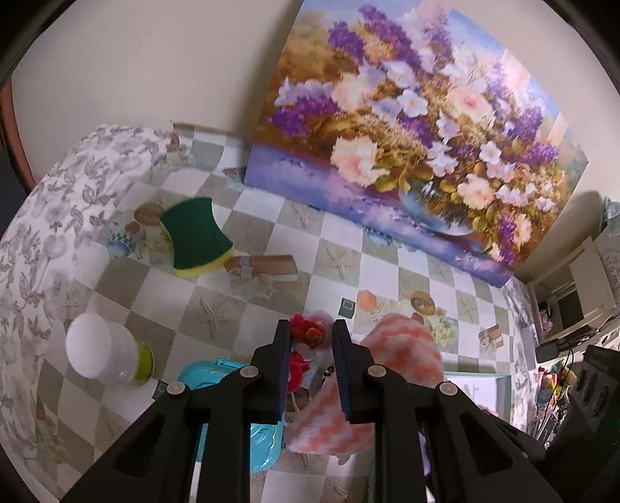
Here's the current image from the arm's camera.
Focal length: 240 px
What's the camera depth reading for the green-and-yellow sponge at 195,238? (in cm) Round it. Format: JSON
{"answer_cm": 26}
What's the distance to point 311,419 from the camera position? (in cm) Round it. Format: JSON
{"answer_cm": 13}
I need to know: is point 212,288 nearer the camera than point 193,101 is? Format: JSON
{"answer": true}
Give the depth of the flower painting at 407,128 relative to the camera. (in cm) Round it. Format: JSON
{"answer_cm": 26}
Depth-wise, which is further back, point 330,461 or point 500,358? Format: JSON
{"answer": "point 500,358"}
